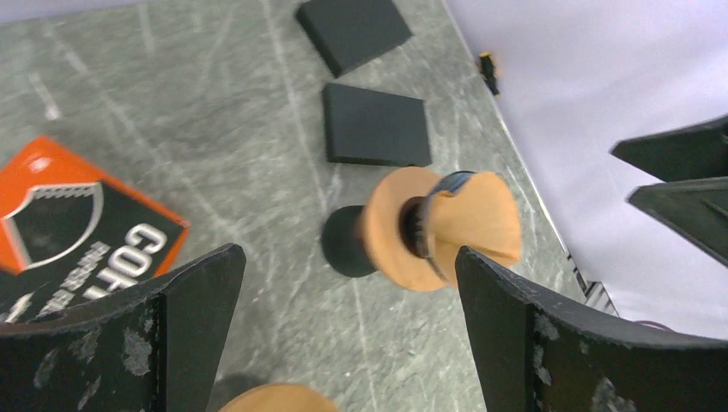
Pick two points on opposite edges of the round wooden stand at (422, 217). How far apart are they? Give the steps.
True size ≈ 12.0 cm
Endpoints: (417, 290), (427, 169)
Size in the image = sqrt((427 - 417)^2 + (290 - 169)^2) = 121 px
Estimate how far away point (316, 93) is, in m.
0.49
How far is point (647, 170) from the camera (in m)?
0.30
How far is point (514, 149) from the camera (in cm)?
68.5
